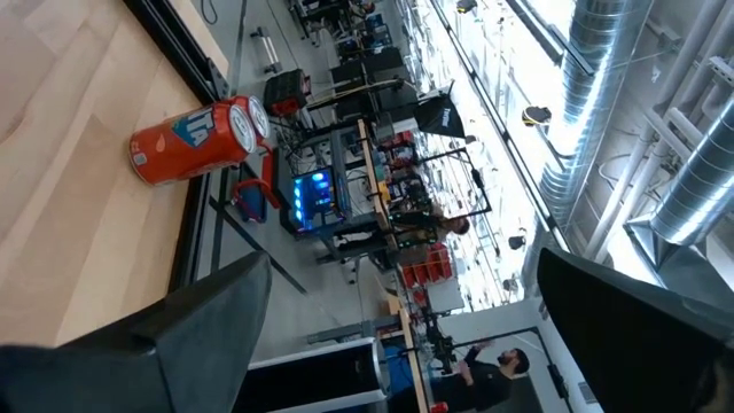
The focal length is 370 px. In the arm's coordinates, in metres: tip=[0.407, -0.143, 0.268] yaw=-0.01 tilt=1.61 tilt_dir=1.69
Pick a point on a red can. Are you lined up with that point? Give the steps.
Red can: pixel (202, 141)
Where the gripper would land if lowered vertically: left of the picture
Offset right in the picture ≈ -0.073 m (measured parallel to the ground, though from here the point appears right of the landing spot)
Offset up in the picture ≈ 0.289 m
Picture right, in the arm's axes = (cos(yaw), sin(yaw)) = (cos(-0.01), sin(-0.01)) = (1.000, -0.010)
Picture up, in the arm's axes = (-sin(yaw), cos(yaw)) = (0.010, 1.000)
Move = offset right * picture right + offset up * picture up = -0.073 * (1.000, -0.010) + 0.289 * (0.010, 1.000) = (-0.070, 0.290) m
New position = tip + move = (0.407, -0.143) + (-0.070, 0.290) = (0.337, 0.147) m
Distance to move = sqrt((-0.070)^2 + 0.290^2) = 0.298 m
Lined up (within 0.02 m)? 0.298 >= 0.02, so no
